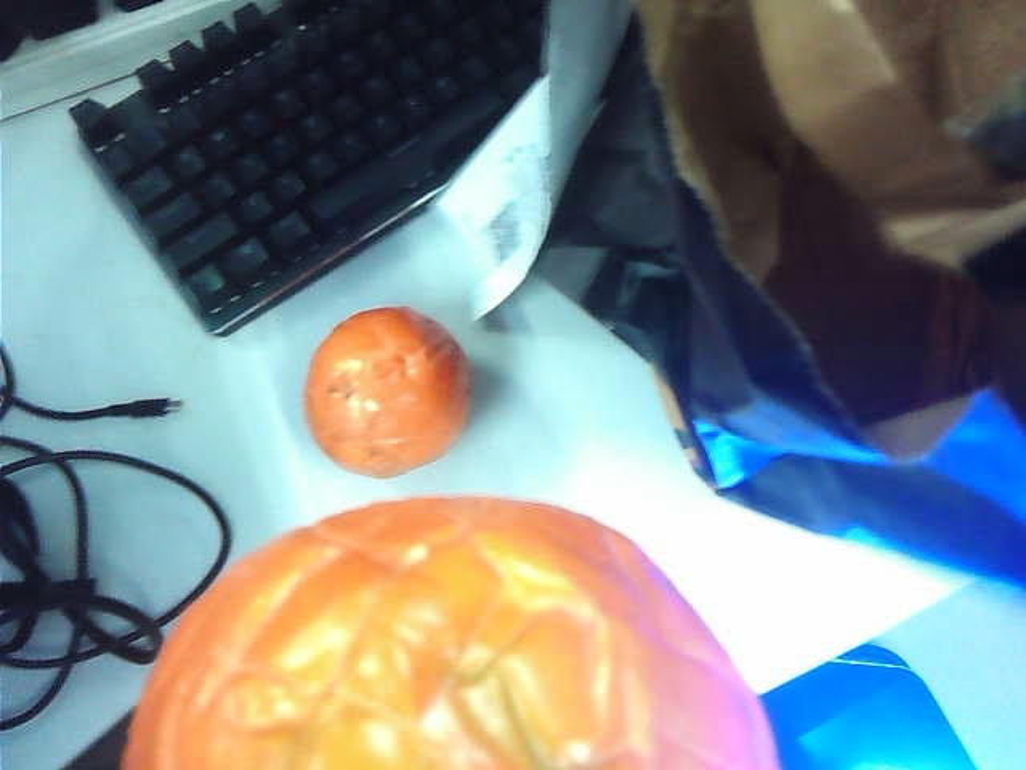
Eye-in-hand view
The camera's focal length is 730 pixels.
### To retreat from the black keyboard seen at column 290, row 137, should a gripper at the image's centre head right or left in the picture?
Right.

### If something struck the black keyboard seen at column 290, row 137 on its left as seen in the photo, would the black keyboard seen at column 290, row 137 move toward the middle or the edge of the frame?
The middle.

